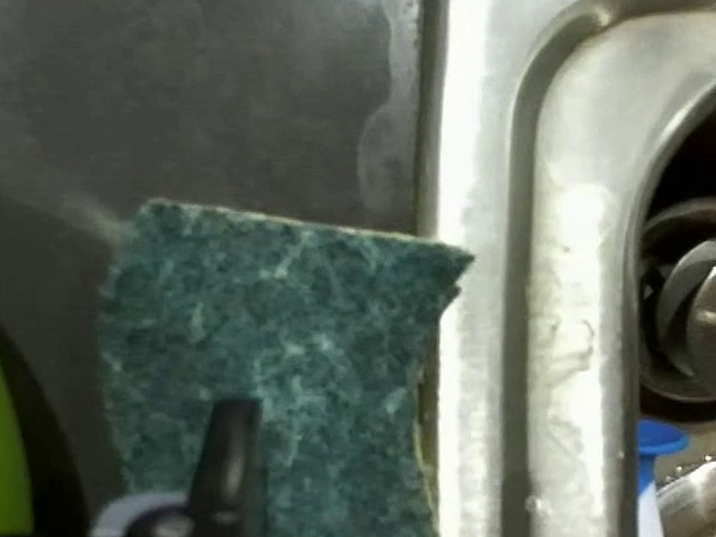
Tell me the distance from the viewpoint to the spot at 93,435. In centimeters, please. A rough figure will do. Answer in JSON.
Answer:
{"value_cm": 21}
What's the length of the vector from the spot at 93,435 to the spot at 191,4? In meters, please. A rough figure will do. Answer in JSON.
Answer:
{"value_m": 0.09}
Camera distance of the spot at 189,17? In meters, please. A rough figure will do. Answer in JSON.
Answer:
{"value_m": 0.21}
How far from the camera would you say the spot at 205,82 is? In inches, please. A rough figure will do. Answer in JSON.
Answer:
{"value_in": 8}
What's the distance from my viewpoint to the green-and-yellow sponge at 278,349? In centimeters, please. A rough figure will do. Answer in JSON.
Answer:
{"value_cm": 19}
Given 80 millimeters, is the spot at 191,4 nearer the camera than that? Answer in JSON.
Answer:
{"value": false}
